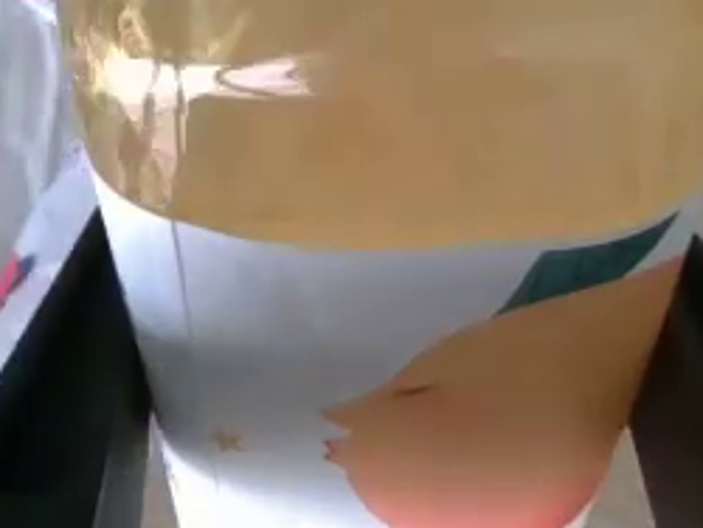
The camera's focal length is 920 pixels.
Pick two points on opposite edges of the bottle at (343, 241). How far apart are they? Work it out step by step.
True size: about 5.5 cm
Edge pixels: (111, 241), (690, 241)
Size in the image = 690 - 111 = 579 px
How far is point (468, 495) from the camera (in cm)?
10.0
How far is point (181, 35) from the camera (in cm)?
7.3
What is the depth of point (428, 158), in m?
0.073
